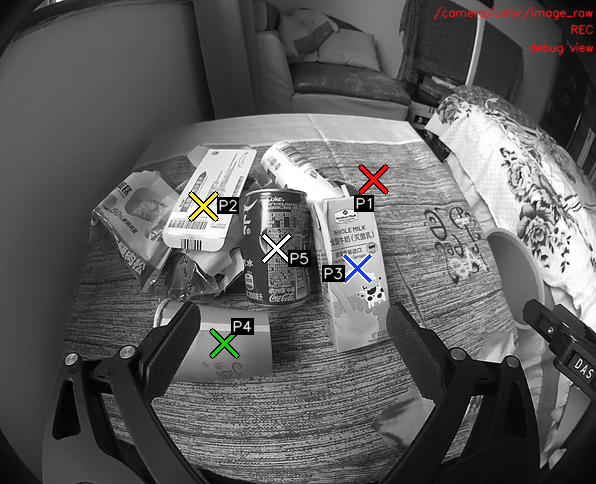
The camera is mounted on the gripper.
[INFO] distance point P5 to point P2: 0.075 m
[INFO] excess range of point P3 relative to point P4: 0.023 m
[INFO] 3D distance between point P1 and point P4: 0.297 m
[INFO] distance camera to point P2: 0.187 m
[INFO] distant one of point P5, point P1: point P1
